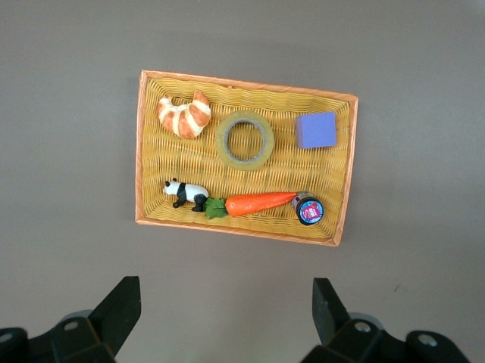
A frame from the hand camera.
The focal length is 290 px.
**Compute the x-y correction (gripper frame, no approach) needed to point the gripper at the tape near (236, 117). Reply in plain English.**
In the gripper's frame, pointing the fingers straight at the tape near (236, 117) calls for a shift of 0.5cm to the left and 15.3cm up.

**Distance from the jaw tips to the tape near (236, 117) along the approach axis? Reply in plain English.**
Ignoring sideways offset, the tape near (236, 117) is ahead of the fingertips along the gripper's axis by 39.6cm.

